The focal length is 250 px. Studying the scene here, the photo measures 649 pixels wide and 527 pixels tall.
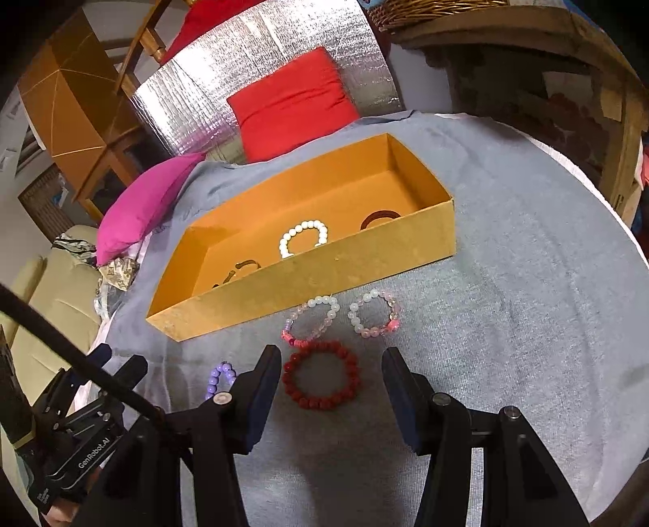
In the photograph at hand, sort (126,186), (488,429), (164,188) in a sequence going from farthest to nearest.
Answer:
1. (126,186)
2. (164,188)
3. (488,429)

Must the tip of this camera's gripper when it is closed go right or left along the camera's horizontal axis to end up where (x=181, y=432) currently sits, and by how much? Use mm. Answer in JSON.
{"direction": "left", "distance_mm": 51}

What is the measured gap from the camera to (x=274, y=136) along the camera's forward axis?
68.8 cm

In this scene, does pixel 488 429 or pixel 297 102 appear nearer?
pixel 488 429

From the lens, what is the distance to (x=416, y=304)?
0.656 feet

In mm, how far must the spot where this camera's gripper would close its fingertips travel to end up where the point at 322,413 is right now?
76

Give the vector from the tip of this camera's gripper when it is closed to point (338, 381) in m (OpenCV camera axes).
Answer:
(0.007, 0.039, 0.056)

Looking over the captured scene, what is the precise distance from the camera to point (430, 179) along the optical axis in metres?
0.203

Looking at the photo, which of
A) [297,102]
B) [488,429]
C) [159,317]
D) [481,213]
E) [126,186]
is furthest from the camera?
[126,186]

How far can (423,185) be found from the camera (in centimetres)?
23.5

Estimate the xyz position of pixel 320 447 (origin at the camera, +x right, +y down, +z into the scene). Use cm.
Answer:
(-0.6, 12.0, 15.6)

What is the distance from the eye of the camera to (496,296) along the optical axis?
6.76 inches

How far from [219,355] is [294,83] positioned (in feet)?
2.808

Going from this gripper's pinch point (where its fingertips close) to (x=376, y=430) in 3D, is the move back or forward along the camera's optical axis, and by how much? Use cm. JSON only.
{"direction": "forward", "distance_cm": 2.2}

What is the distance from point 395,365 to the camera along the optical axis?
9.8 centimetres

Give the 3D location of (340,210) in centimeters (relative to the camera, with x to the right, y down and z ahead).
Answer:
(1.6, -9.9, 31.9)

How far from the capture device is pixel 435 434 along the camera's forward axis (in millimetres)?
63

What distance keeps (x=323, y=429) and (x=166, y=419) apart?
0.128m

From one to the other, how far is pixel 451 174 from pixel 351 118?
0.530 metres

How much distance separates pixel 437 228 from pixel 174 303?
13.75 inches

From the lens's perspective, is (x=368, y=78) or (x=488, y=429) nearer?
(x=488, y=429)

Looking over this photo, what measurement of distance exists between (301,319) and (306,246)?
0.096 meters

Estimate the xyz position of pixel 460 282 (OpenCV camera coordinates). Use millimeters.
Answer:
(114, -2, 193)

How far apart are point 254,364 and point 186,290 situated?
207mm

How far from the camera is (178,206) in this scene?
0.597m

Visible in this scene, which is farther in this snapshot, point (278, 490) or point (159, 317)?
point (159, 317)

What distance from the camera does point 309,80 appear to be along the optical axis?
2.044ft
